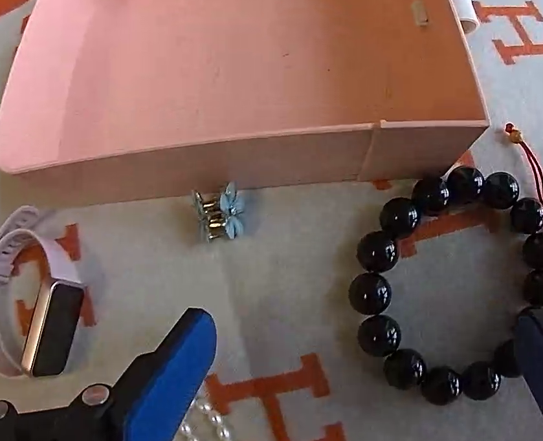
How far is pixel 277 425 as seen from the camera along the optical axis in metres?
0.14

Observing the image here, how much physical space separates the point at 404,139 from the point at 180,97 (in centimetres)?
10.2

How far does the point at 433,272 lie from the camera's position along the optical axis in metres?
0.14

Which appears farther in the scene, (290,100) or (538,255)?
(290,100)

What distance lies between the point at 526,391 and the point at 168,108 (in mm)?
194

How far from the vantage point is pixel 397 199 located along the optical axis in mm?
140

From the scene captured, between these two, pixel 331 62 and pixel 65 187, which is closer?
pixel 65 187

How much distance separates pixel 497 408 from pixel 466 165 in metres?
0.10

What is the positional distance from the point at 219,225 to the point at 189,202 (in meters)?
0.02

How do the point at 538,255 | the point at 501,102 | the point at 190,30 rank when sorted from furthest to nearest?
1. the point at 190,30
2. the point at 501,102
3. the point at 538,255

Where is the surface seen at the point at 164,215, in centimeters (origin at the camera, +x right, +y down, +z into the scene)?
(-4.4, -0.2, 16.0)

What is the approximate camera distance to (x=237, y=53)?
0.17 metres

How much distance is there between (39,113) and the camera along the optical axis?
0.15 meters

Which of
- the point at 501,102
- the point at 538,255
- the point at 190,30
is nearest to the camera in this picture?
the point at 538,255

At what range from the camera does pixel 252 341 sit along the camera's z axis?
0.14 metres

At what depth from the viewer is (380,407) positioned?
13.4cm

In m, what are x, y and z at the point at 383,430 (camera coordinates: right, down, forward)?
(0.039, 0.081, 0.132)

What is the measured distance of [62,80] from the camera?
17.1cm

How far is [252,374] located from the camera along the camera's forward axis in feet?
0.47

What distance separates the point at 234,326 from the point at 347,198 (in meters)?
0.07

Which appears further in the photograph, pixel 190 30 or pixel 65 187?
pixel 190 30

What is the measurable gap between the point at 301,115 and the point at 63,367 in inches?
5.91

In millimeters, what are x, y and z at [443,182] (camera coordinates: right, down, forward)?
(65, -14, 140)
